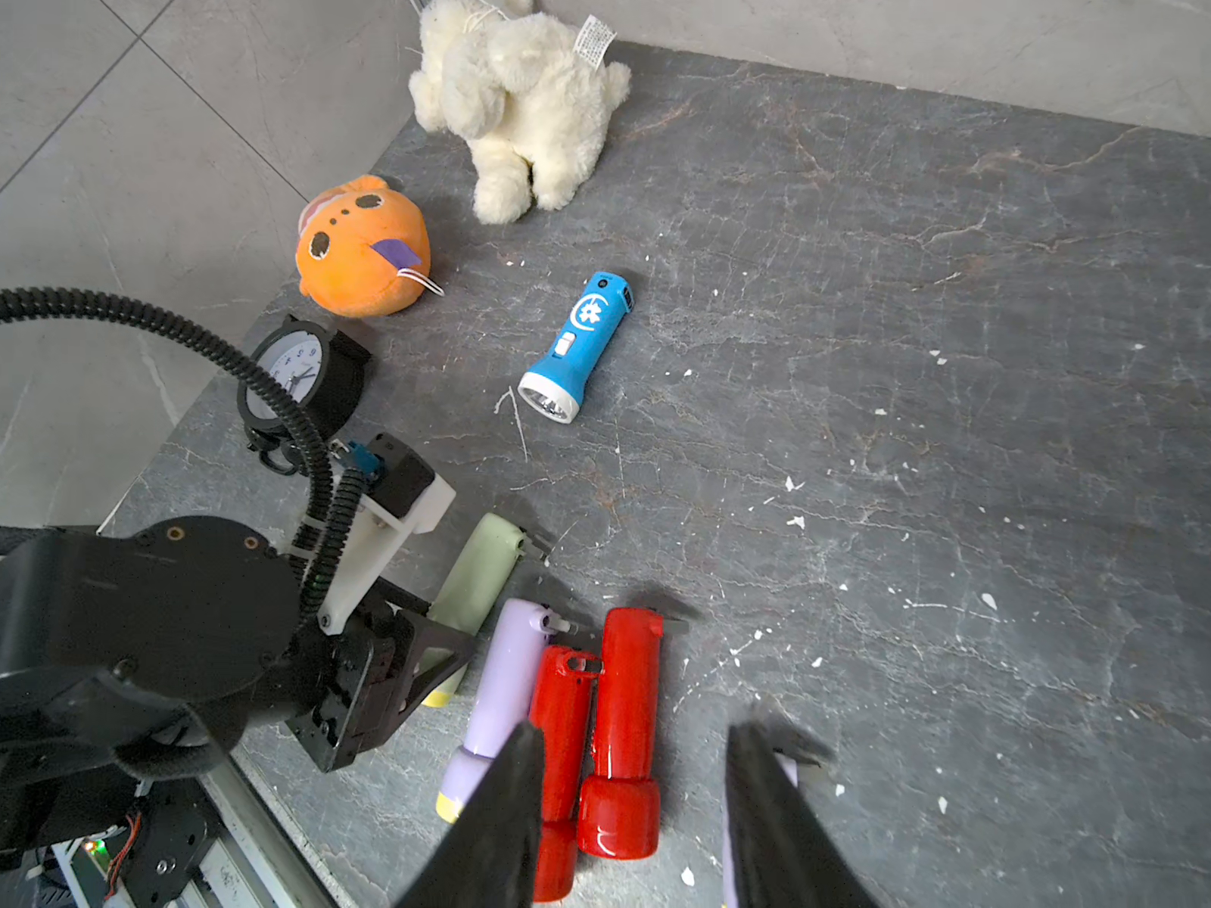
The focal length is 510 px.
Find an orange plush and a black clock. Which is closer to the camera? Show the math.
Orange plush: at (361, 256), depth ≈ 42.1 cm
Black clock: at (310, 357), depth ≈ 46.4 cm
Depths: 42.1 < 46.4
Closer: orange plush
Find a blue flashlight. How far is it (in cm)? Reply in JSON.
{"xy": [553, 386], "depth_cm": 36.6}
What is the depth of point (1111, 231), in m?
0.33
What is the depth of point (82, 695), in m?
0.15
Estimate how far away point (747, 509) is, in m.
0.34
